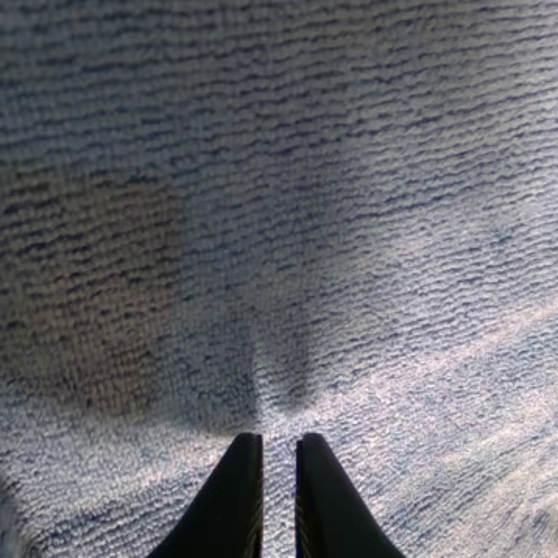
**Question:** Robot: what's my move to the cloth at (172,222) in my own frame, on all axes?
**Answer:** Left: 0.6 inches, then up: 1.8 inches, then forward: 0.0 inches.

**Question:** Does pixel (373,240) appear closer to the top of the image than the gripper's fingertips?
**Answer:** Yes.

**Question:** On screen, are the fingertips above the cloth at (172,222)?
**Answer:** No.

